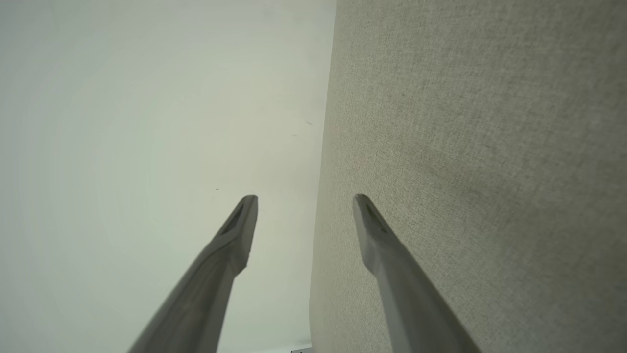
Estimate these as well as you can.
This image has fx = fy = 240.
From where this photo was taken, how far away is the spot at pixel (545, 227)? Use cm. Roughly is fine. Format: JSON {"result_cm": 9}
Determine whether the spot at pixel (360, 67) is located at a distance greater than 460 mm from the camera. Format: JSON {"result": false}
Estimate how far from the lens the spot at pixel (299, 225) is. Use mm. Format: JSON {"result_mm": 742}
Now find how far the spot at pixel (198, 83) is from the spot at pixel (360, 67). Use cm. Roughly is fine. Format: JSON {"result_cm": 42}
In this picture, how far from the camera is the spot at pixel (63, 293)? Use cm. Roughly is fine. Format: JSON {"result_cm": 75}
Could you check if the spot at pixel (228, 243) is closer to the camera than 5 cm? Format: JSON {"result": false}
